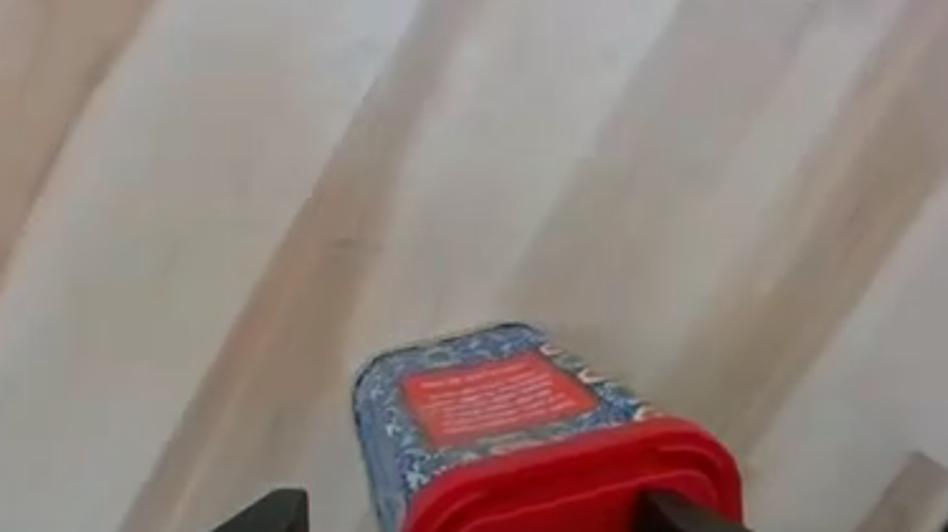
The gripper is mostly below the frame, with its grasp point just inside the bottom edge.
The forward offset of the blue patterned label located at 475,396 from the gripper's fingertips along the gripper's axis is 29 mm.
